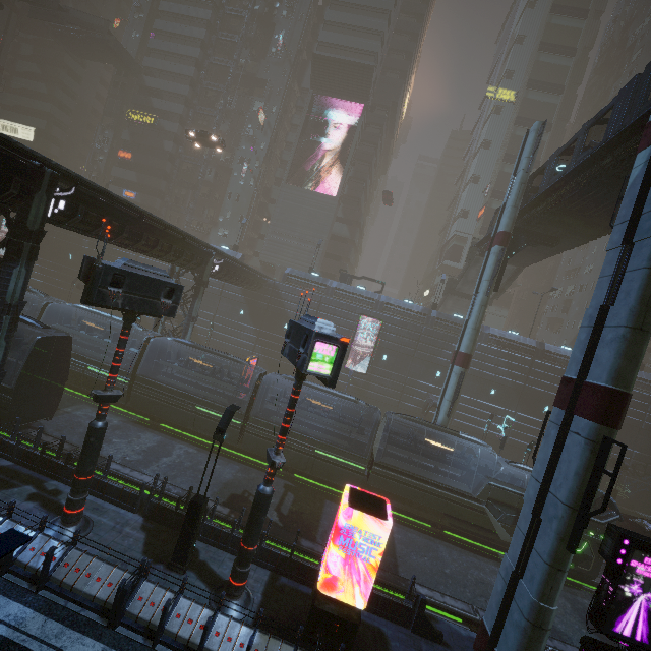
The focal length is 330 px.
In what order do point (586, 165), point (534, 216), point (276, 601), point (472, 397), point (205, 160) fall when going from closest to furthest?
point (276, 601), point (586, 165), point (534, 216), point (472, 397), point (205, 160)

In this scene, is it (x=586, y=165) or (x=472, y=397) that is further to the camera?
(x=472, y=397)

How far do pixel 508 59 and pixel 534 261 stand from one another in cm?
4849

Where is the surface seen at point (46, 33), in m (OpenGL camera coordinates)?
(-46.30, 48.49, -53.97)

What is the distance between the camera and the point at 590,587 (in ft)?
62.9

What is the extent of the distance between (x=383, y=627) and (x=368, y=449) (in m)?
9.75

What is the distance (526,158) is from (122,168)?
5682cm

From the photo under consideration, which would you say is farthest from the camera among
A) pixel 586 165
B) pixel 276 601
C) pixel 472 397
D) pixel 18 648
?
pixel 472 397

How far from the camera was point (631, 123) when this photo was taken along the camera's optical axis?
13.3m

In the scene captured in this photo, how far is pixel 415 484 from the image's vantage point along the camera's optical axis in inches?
768

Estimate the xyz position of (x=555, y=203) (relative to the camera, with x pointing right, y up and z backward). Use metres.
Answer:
(13.88, 7.32, -19.61)

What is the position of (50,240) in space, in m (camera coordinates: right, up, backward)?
(-36.01, 11.11, -42.59)

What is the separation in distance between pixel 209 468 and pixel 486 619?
1522cm

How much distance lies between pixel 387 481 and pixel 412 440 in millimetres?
2883

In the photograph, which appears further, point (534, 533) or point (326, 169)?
point (326, 169)

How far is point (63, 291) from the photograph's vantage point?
4228 centimetres

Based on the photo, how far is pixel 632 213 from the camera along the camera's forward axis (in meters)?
10.2

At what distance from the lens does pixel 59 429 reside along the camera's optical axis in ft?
61.9

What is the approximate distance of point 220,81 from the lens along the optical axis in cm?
5481

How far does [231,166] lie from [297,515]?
52.2 meters

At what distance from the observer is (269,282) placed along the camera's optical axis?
3881cm

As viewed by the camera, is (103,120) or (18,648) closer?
(18,648)

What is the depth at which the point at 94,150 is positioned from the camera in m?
54.3
